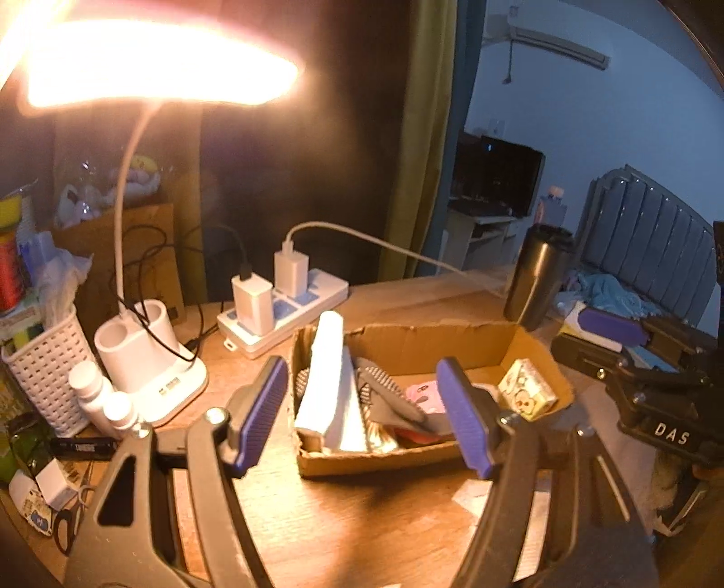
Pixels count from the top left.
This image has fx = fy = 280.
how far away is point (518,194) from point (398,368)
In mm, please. about 1657 mm
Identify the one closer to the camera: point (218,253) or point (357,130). point (218,253)
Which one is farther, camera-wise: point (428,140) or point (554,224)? point (428,140)
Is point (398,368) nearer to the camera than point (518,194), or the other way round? point (398,368)
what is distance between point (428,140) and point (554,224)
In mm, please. about 521 mm
